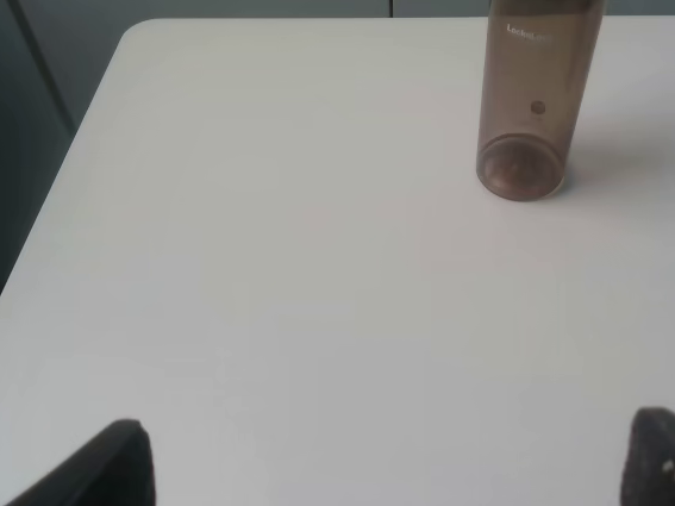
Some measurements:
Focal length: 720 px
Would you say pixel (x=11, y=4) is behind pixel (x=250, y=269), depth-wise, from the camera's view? yes
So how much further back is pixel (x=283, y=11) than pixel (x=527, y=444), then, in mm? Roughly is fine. 413 millimetres
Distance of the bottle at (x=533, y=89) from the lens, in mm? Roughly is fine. 434 millimetres
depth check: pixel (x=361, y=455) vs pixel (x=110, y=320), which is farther pixel (x=110, y=320)
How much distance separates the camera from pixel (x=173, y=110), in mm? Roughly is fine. 574 millimetres
